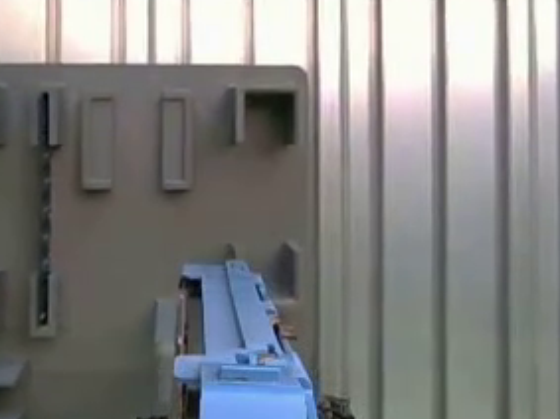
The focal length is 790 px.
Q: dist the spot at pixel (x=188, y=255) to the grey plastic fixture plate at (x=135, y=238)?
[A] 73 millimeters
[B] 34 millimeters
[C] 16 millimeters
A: [B]
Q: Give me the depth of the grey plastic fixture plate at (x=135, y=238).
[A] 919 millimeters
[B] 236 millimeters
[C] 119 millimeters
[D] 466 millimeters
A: [D]
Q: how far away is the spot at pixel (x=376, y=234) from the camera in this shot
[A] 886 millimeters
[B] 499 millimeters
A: [B]
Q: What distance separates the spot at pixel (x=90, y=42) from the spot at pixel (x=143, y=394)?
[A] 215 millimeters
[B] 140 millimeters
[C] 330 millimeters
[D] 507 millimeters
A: [A]
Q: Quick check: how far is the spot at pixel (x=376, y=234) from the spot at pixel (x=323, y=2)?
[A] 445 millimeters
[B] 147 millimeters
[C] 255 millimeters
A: [B]
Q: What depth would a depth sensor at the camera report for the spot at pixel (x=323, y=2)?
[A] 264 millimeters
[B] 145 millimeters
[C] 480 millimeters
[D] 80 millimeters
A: [C]
